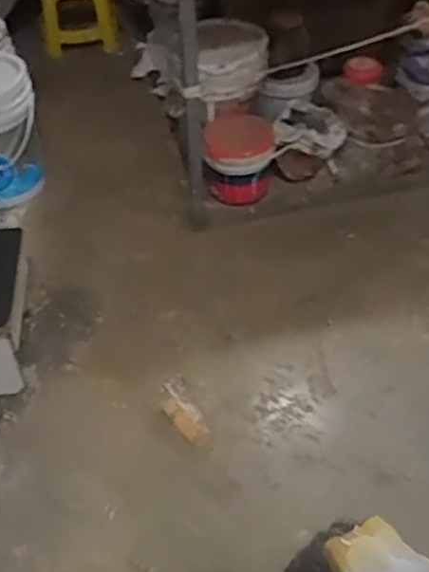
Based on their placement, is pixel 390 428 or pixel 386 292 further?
pixel 386 292

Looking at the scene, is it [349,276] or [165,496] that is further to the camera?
[349,276]

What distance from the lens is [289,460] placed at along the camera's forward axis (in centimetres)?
149.4

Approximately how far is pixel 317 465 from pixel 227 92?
1095 millimetres

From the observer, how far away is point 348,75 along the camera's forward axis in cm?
226.7

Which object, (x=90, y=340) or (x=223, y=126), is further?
(x=223, y=126)

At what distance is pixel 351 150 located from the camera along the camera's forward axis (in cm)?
204.6

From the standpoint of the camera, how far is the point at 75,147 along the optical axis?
8.594 ft

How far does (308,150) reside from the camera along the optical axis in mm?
1989

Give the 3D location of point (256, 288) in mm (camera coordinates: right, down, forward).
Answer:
(109, 9, 1742)

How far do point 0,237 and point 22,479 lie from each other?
1.963 ft

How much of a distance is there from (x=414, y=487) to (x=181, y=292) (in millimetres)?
763

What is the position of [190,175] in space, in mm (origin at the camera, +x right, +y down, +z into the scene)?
(-75, -335, 2043)

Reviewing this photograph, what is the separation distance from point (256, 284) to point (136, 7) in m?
1.466

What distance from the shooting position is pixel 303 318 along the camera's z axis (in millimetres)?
1729

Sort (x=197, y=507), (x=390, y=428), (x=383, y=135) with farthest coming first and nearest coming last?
(x=383, y=135), (x=390, y=428), (x=197, y=507)

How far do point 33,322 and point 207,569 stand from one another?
2.650 feet

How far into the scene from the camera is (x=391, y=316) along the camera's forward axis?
175.9 centimetres

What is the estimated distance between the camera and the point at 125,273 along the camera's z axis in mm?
1874

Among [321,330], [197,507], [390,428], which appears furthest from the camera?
[321,330]

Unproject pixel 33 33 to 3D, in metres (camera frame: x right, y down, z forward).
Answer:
(-0.691, -0.960, 2.575)

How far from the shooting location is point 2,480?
144.0 cm
